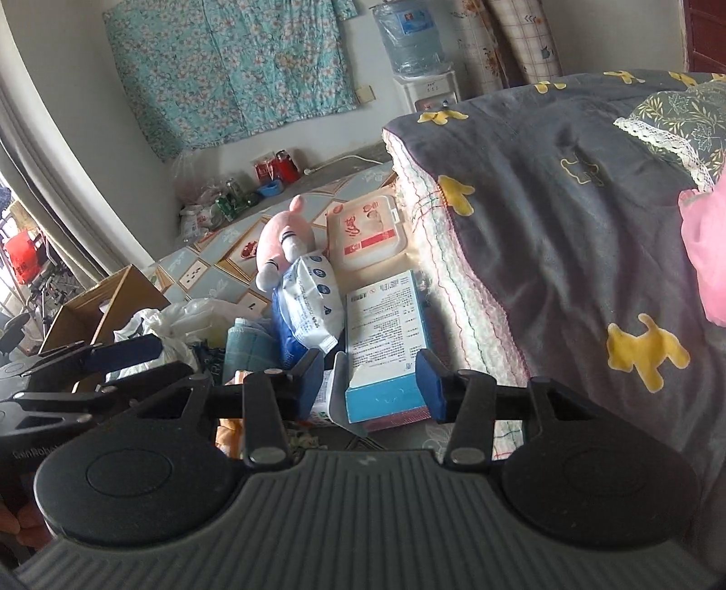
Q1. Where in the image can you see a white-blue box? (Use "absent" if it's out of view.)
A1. (385, 327)

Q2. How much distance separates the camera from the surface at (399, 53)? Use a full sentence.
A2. Seen from the camera, the surface at (399, 53) lies at a depth of 1.29 m.

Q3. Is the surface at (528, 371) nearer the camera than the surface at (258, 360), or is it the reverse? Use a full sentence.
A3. Out of the surface at (528, 371) and the surface at (258, 360), closest to the camera is the surface at (528, 371).

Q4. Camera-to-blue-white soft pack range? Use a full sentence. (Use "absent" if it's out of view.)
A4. The camera is separated from the blue-white soft pack by 0.32 m.

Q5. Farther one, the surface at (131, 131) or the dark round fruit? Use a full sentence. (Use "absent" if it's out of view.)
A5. absent

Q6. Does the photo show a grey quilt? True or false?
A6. true

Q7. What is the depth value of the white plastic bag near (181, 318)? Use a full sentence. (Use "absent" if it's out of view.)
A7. The depth of the white plastic bag near (181, 318) is 0.36 m.

